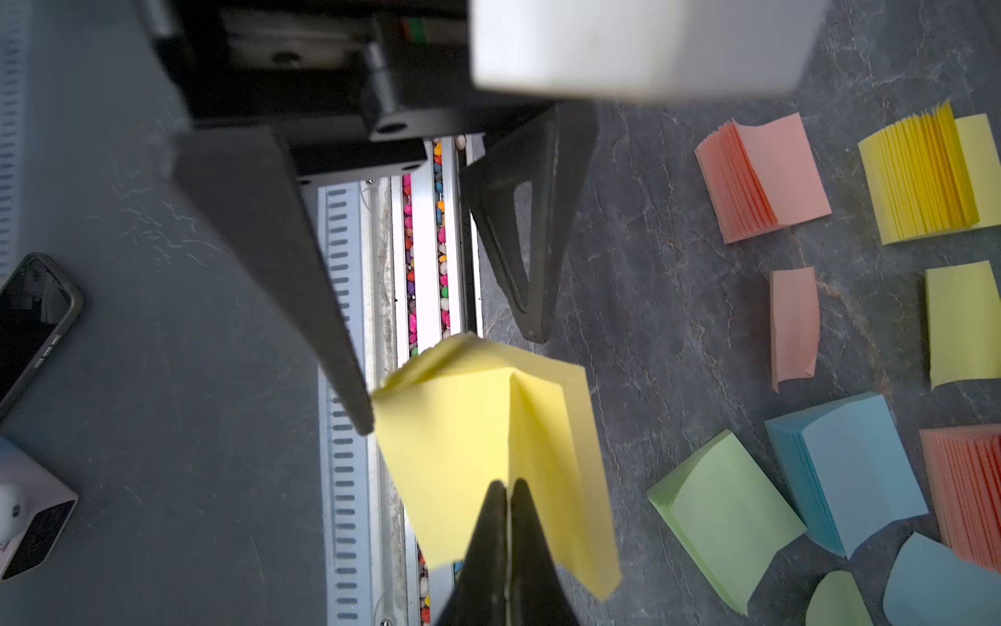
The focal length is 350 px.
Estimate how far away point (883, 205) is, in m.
0.257
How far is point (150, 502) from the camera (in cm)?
32.2
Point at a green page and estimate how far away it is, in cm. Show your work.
Position in the image: (717, 501)
Edge pixels: (691, 556), (776, 490)
Size in the image = √((776 - 691)² + (556 - 490)²) = 108 px
Real size ≈ 7.6 cm
Depth = focal length × real size / size in the image = 350 × 7.6 / 108 = 24.6 cm
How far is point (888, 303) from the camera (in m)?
0.259
